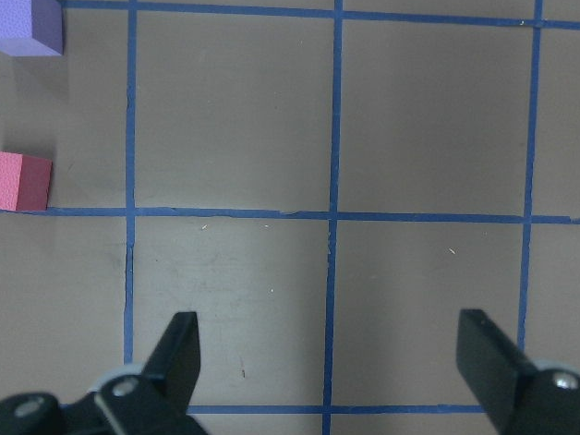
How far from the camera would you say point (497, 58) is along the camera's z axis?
0.52 m

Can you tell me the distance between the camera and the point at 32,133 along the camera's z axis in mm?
502

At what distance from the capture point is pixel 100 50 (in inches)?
19.70

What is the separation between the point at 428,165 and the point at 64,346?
48.5 cm

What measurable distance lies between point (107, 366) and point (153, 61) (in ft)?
1.20

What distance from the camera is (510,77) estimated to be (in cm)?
51.7

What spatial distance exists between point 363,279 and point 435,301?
0.09m

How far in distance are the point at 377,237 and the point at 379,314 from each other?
94 millimetres

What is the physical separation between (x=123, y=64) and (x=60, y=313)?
30.2cm

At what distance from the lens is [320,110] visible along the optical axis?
0.51 metres

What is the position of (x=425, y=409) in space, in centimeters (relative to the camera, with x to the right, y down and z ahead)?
(16.8, 23.9, 53.4)

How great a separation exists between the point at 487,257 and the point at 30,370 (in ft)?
1.86

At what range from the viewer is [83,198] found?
1.667 feet

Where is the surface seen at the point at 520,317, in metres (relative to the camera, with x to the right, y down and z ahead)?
(0.287, 0.124, 0.533)

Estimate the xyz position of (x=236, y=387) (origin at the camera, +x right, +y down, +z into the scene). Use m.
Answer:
(-0.064, 0.206, 0.525)

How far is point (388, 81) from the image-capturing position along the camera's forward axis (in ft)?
1.68

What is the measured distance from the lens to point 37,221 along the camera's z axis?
0.51m

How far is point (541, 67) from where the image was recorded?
517 mm
